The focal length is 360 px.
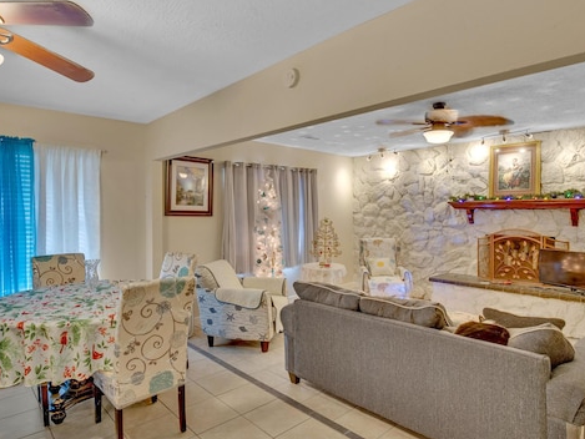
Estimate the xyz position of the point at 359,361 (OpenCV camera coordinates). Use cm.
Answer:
(46, 97, 250)

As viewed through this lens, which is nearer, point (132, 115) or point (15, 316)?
point (15, 316)

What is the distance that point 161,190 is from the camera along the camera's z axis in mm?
4170

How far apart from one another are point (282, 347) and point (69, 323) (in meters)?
2.22

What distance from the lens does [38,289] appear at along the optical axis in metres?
2.75

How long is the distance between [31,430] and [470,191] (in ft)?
17.7

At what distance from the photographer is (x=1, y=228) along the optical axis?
10.8ft

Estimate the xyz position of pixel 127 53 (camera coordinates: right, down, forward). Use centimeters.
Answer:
(-110, -111, 231)

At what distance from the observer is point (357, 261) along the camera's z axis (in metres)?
6.61

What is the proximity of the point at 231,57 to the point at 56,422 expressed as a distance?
2701mm

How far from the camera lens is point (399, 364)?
2.28m

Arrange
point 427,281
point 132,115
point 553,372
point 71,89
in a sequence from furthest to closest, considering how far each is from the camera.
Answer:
point 427,281, point 132,115, point 71,89, point 553,372

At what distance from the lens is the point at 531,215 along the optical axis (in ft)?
15.4

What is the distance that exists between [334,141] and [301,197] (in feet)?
3.45

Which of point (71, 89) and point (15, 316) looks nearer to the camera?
point (15, 316)

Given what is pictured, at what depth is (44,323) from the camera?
2019mm

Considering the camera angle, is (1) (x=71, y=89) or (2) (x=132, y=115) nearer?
(1) (x=71, y=89)

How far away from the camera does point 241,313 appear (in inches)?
141

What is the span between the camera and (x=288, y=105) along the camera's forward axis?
241 cm

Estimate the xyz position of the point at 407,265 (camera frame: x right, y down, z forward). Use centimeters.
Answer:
(184, 72, 581)

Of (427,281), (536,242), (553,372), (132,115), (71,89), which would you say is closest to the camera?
(553,372)

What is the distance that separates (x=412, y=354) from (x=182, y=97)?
111 inches

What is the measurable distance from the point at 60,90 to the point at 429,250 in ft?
16.8
